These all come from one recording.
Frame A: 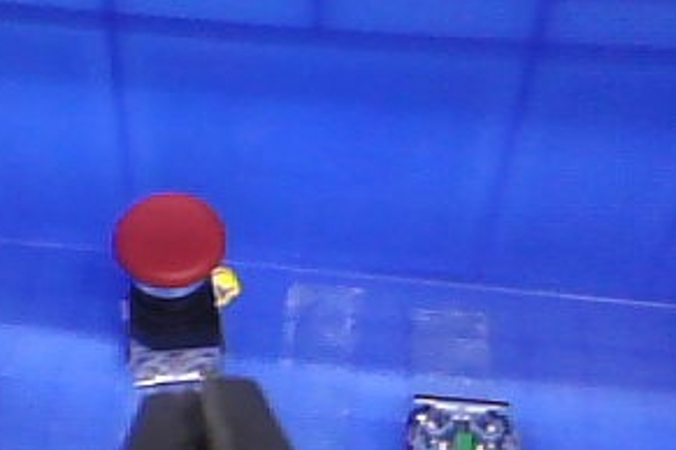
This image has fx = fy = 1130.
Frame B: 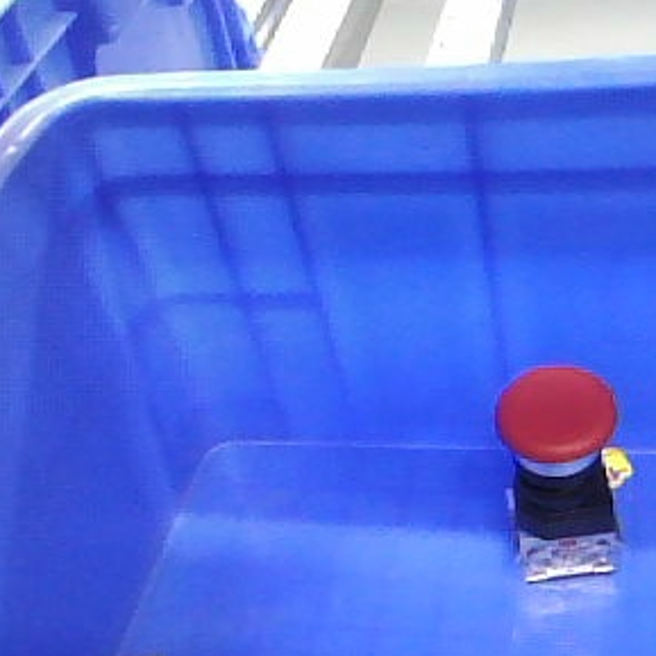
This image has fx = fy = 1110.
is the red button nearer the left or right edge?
Right
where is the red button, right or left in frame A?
Left
